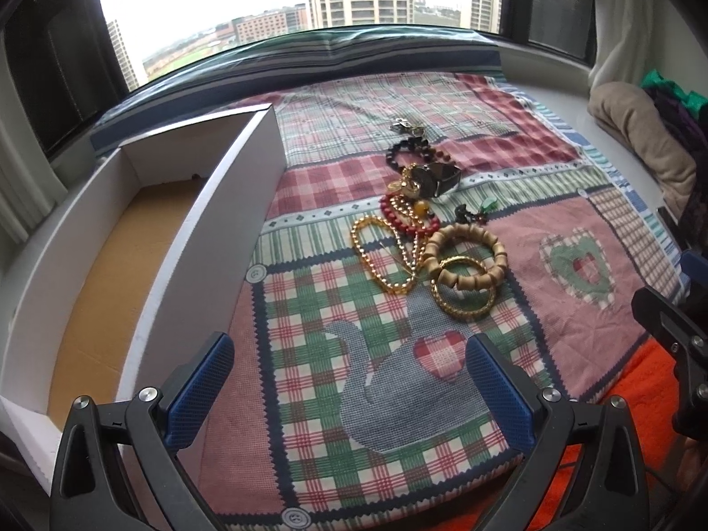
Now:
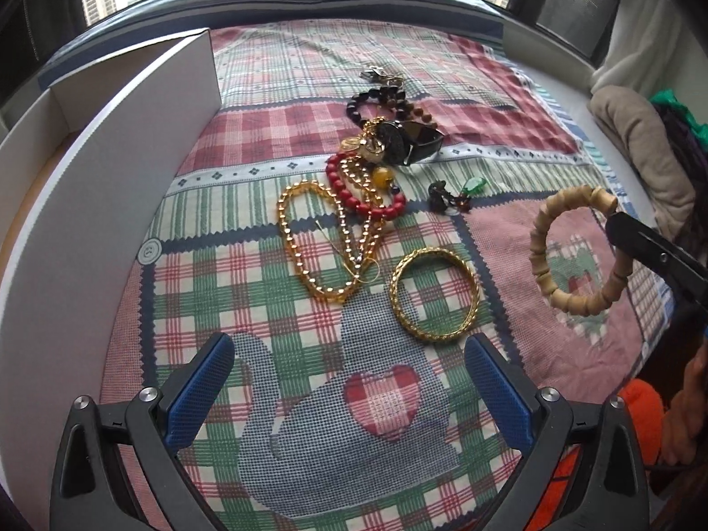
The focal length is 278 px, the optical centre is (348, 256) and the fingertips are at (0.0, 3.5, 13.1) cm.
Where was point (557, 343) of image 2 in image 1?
[569, 309]
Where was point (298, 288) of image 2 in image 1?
[374, 287]
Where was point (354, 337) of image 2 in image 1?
[416, 314]
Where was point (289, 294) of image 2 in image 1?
[368, 291]
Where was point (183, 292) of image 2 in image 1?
[289, 298]
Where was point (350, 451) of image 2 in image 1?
[422, 391]
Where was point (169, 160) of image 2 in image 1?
[260, 208]
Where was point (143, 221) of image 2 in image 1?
[246, 253]
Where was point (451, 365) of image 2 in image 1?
[486, 327]
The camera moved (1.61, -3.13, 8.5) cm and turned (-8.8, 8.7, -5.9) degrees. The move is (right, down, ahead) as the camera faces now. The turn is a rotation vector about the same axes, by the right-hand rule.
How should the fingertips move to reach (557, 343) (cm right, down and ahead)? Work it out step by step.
In image 1: (569, 309)
Lens distortion: significant, but it mostly cancels in the depth
Corrected for the turn = (569, 309) rotated by (8.8, -8.7, 5.9) degrees = (500, 280)
Parallax in y = 280 - 343 = -63 px
Pixels from centre = 280 - 256 = 24 px
Depth = (focal length × move down - pixels from centre × move ahead) / parallax = (278 × (-3.13) - 24 × 8.5) / (-63) = (-870.14 - 204) / (-63) = -1074.14 / (-63) = 17.0 cm
Right of the camera ≈ 17.0 cm
Down from the camera ≈ 7.1 cm
Offset = (right, down, depth) - fingertips = (17.0, 7.1, 17.0) - (0.0, 3.5, 13.1) = (17.0, 3.6, 3.9) cm
Between the fingers? no
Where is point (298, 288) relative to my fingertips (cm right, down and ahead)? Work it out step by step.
In image 1: (374, 287)
Lens distortion: small
Corrected for the turn = (374, 287) rotated by (8.8, -8.7, 5.9) degrees = (331, 244)
Parallax in y = 244 - 288 = -44 px
Pixels from centre = 244 - 256 = -12 px
Depth = (focal length × move down - pixels from centre × move ahead) / parallax = (278 × (-3.13) - (-12) × 8.5) / (-44) = (-870.14 - (-102)) / (-44) = -768.14 / (-44) = 17.5 cm
Right of the camera = (x - centre x) × depth / focal length = (298 - 348) × 17.5 / 278 = -3.1 cm
Down from the camera = (y - centre y) × depth / focal length = (288 - 256) × 17.5 / 278 = 2.0 cm
Offset = (right, down, depth) - fingertips = (-3.1, 2.0, 17.5) - (0.0, 3.5, 13.1) = (-3.1, -1.5, 4.4) cm
Between the fingers? no
